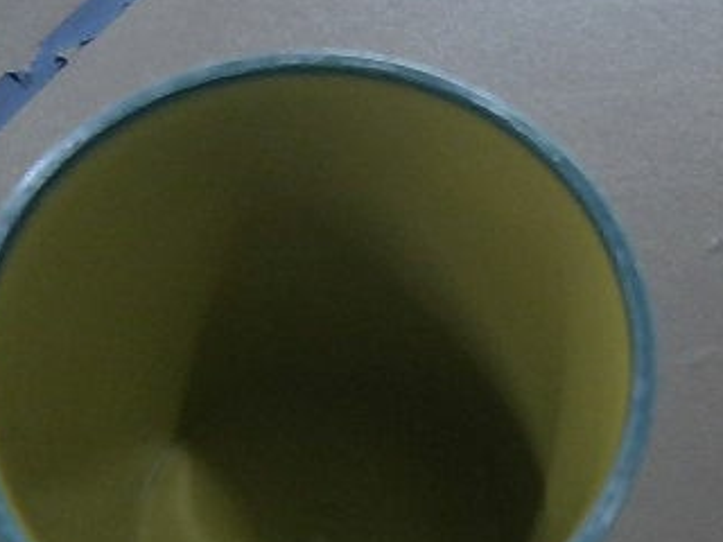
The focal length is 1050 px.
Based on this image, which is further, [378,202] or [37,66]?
[37,66]

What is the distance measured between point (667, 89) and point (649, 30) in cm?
2.0

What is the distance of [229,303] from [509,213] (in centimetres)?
5.8

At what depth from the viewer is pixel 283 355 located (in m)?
0.206

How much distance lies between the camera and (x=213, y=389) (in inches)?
8.18

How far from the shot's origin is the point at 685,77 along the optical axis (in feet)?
0.895

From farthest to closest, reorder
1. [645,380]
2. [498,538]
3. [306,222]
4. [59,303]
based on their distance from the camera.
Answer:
1. [498,538]
2. [306,222]
3. [59,303]
4. [645,380]

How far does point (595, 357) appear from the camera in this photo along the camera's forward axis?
141 mm

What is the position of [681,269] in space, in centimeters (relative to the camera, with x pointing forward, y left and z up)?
(24.4, -7.5, 0.0)

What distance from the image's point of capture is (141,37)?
0.273 meters

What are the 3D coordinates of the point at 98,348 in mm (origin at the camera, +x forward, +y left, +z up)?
(164, 41, -12)

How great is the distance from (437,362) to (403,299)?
1.8cm

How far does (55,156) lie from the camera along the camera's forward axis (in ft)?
0.441

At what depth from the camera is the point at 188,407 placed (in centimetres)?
20.8

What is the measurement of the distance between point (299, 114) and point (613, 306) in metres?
0.052

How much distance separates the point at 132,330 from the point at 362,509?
0.064 meters

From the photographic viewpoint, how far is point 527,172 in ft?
0.469

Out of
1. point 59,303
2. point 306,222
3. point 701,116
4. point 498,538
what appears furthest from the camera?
point 701,116

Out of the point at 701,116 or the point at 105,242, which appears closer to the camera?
the point at 105,242

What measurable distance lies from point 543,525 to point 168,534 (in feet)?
0.262

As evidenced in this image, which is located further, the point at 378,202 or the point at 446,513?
the point at 446,513

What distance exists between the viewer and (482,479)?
20.9 cm

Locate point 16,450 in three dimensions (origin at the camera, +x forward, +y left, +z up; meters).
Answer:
(0.135, 0.044, -0.023)
